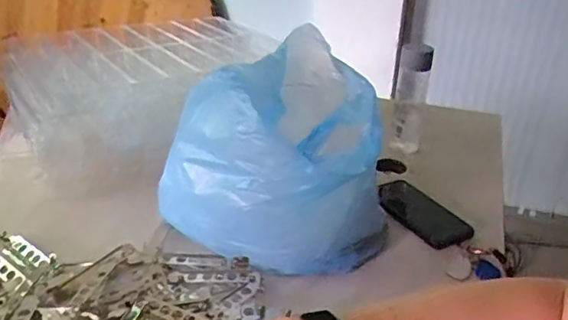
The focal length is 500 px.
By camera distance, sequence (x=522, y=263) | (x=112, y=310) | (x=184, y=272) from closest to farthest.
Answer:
(x=112, y=310) → (x=184, y=272) → (x=522, y=263)

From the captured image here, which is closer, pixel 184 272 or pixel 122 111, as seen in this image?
pixel 184 272

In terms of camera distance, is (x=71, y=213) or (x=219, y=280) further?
(x=71, y=213)

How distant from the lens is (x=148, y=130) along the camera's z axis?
789 mm

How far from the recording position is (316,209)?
56.3 centimetres

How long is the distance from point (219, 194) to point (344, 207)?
144mm

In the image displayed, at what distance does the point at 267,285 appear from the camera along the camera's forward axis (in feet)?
1.980

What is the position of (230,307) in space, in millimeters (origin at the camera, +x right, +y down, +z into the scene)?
(-60, 165, 563)

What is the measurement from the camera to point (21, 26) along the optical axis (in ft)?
6.339

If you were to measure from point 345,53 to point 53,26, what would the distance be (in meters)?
1.122

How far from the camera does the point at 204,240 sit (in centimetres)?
63.6

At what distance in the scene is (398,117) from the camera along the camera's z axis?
880mm

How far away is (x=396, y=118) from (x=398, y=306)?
0.567m

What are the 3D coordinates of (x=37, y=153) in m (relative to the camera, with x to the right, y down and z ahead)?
(-0.341, -0.009, 0.696)

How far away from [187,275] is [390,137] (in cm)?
46.1

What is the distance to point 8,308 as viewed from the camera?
21.71 inches

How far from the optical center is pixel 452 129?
0.963 meters

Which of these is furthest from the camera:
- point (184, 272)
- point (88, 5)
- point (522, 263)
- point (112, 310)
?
point (88, 5)

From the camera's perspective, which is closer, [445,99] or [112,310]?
[112,310]

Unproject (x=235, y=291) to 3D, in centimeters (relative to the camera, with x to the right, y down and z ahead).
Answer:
(-5.7, 15.5, 59.3)

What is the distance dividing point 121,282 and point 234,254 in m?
0.140

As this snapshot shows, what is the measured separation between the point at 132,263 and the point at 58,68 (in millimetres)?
341

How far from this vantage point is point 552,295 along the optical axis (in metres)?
0.361
